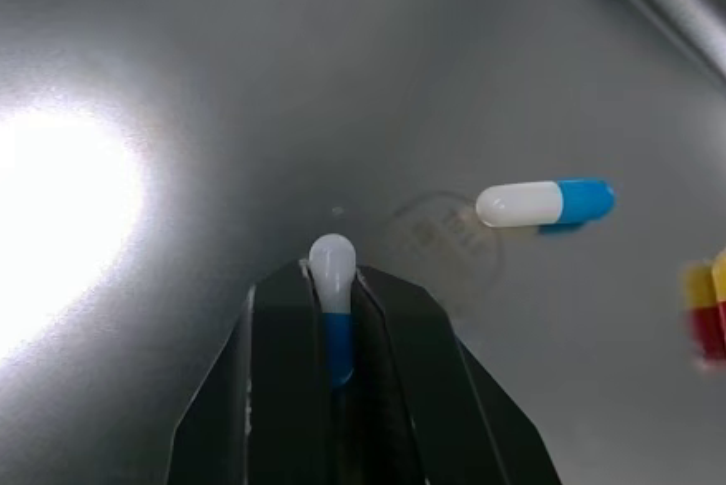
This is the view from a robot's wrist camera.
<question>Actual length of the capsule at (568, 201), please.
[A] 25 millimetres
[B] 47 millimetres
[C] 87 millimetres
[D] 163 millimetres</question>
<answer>A</answer>
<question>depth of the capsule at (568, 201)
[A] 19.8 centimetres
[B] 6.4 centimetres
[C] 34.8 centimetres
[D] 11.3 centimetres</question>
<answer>D</answer>
